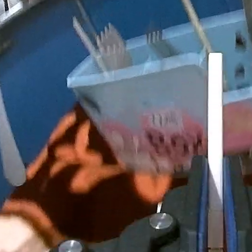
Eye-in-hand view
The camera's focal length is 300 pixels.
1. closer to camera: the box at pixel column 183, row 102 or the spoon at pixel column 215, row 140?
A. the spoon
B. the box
A.
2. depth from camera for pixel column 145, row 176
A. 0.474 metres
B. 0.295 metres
B.
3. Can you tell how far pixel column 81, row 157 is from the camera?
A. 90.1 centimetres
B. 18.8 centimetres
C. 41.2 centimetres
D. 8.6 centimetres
C.
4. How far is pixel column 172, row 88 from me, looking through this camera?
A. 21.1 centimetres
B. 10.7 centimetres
A.
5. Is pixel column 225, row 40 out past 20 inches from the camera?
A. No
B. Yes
A.
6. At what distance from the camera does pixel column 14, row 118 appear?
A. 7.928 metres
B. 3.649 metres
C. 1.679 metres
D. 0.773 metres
D.
